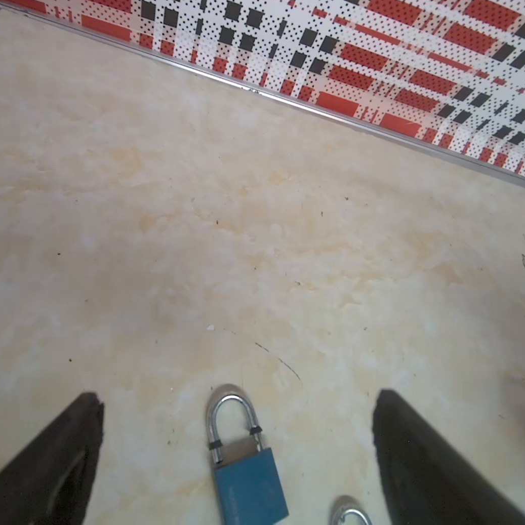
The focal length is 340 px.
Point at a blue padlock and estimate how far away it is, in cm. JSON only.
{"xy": [248, 483], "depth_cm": 23.2}
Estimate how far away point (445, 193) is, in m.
0.487
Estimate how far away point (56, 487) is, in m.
0.073
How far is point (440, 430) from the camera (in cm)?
30.4
